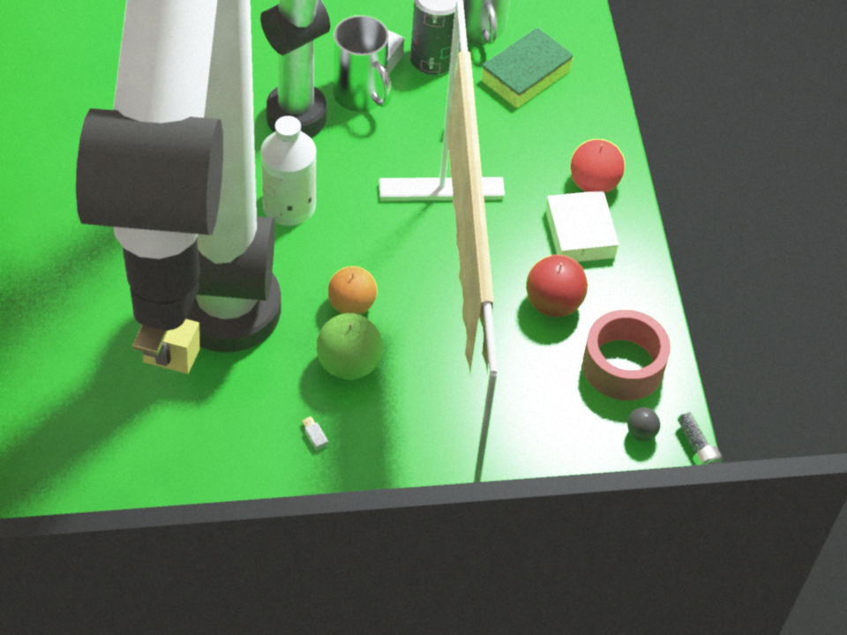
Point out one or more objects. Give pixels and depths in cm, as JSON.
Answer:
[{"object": "plug", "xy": [314, 434], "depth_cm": 206.3}]

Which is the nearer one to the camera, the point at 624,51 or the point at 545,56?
the point at 545,56

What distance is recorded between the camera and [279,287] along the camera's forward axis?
2.16 meters

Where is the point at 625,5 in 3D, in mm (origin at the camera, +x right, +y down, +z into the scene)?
(385, -595, 3388)

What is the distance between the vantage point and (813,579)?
2697 millimetres

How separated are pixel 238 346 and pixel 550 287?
38.0 centimetres

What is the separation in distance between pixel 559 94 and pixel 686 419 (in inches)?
21.39

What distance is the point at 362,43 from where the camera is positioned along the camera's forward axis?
7.749ft

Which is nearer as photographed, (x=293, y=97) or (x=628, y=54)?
(x=293, y=97)

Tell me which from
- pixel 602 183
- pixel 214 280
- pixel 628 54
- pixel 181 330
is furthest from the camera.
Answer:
pixel 628 54

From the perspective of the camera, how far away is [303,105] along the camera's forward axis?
2.30 metres

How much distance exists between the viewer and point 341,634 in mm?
1805

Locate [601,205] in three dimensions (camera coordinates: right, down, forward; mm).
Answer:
(226, -143, 2261)

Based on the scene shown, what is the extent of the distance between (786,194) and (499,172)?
0.98 m

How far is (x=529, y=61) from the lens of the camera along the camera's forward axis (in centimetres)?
239.5

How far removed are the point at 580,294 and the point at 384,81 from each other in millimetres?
393

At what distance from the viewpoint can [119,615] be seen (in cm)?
171.1

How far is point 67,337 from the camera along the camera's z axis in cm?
213.6
